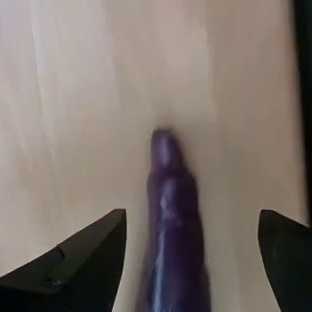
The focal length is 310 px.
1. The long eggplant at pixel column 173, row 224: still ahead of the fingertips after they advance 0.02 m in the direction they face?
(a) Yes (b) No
(a) Yes
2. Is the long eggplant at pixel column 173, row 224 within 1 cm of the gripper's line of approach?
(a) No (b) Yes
(a) No
